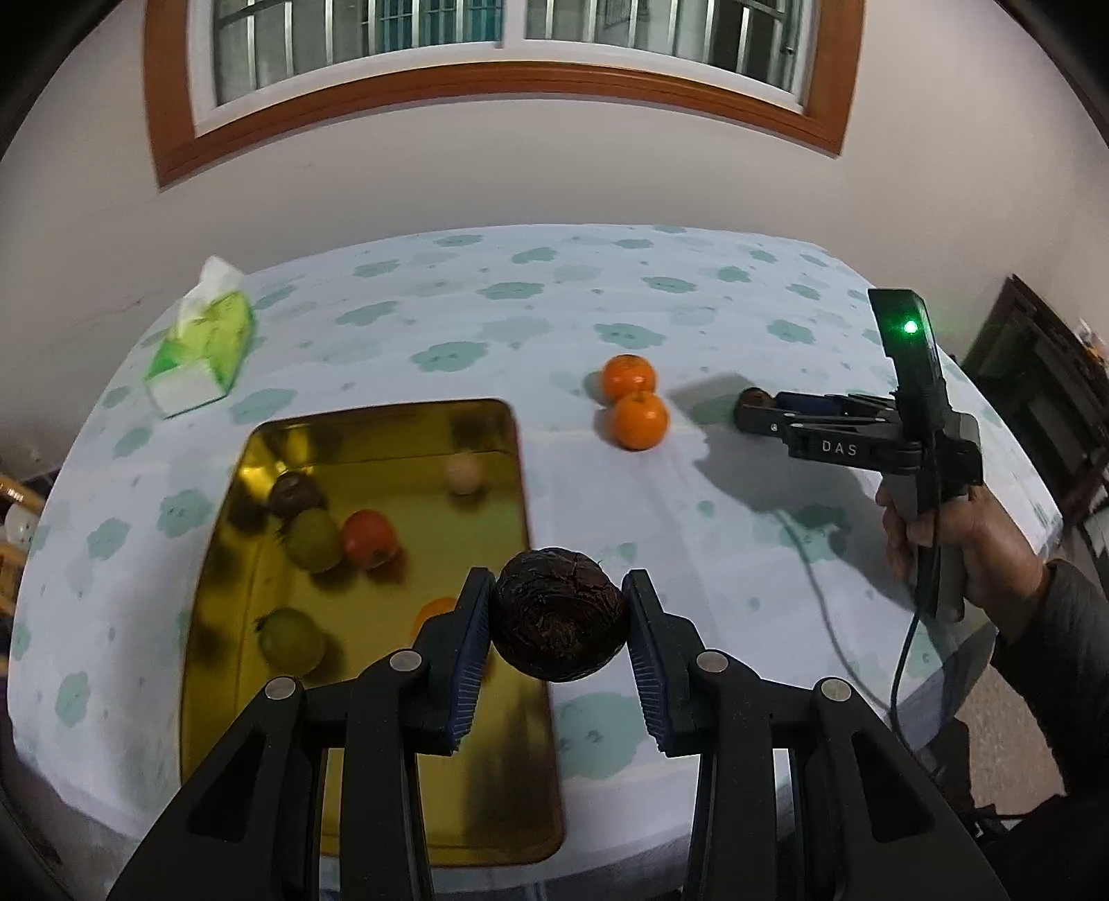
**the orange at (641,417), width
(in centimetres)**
Looks like 3.8 cm.

